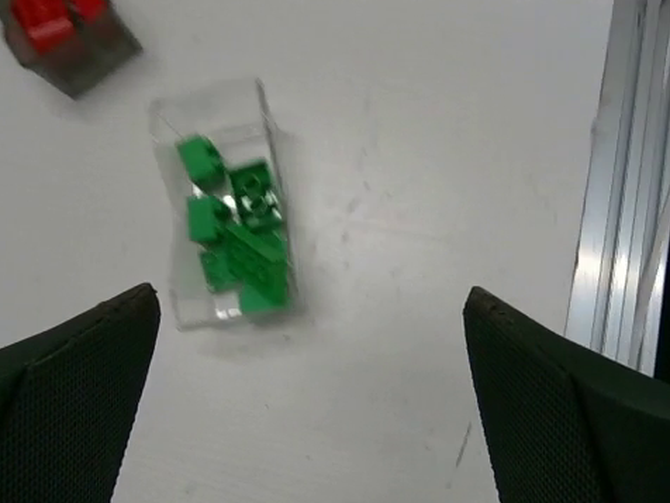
Measure longest side of the green lego seen at (201, 159). Report lengths in cm. A rough figure will do. Digits only.
4
how wide would u say the green lego seen at (201, 159) is
Report lengths in cm. A rough figure will do. Digits only.
3
